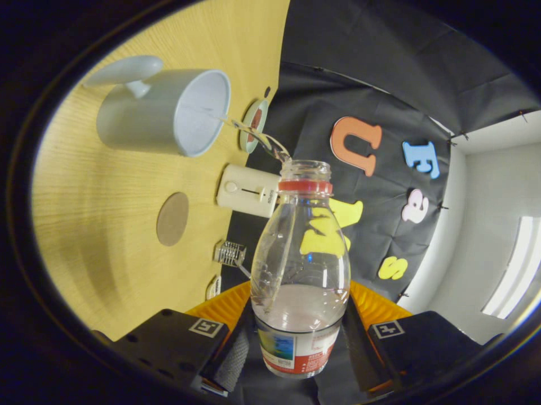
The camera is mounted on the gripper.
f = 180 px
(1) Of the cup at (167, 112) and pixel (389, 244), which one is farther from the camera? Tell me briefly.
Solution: Probably pixel (389, 244).
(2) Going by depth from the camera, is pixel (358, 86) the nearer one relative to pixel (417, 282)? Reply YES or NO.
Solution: YES
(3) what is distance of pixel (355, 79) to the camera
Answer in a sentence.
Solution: The camera is 71.7cm from pixel (355, 79).
